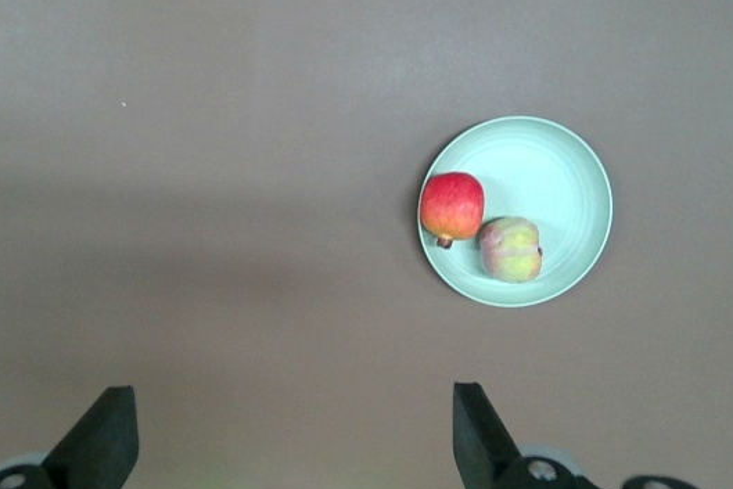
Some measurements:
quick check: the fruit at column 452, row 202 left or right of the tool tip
Right, no doubt.
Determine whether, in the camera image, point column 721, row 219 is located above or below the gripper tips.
Point column 721, row 219 appears above the gripper tips in the camera image.
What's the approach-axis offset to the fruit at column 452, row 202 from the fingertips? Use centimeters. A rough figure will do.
41 cm more.
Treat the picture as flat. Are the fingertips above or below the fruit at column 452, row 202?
The fingertips appear below the fruit at column 452, row 202 in the picture.
